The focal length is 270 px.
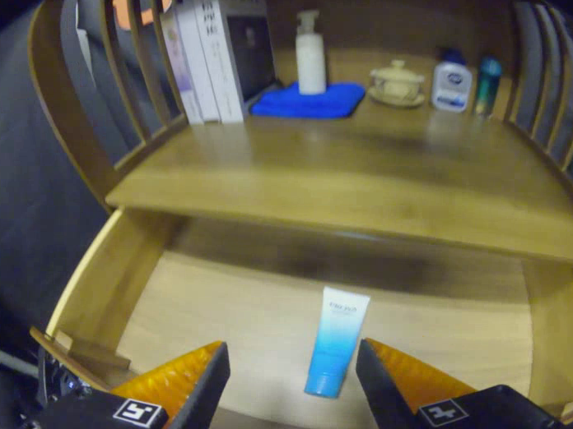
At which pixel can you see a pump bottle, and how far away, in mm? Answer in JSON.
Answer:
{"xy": [309, 53], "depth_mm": 323}

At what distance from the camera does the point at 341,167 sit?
0.768ft

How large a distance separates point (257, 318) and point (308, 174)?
175 millimetres

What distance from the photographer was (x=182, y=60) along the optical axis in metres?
0.275

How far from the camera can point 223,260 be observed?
0.317 m

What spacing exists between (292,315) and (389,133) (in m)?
0.259

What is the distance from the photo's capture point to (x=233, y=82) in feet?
0.989

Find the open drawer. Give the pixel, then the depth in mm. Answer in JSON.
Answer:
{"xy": [109, 288], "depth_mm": 238}

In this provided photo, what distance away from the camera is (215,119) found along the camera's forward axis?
35.7 centimetres

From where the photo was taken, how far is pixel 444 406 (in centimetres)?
5.0

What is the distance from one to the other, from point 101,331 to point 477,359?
41.6cm

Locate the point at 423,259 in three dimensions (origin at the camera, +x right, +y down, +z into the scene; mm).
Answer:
(166, 59, 287)

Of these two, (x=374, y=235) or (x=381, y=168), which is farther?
(x=381, y=168)

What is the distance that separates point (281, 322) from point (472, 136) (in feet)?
1.183

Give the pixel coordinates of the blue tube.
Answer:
(336,341)

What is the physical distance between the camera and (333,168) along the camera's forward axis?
0.233m

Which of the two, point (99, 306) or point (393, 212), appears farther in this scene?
point (99, 306)

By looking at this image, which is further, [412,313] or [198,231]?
[198,231]

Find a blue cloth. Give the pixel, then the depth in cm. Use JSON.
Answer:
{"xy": [307, 100], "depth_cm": 33.4}

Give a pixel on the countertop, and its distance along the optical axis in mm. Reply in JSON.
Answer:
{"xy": [356, 181], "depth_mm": 216}

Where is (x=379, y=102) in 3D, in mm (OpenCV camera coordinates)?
(141, -207, 364)

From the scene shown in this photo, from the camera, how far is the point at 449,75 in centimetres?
28.4
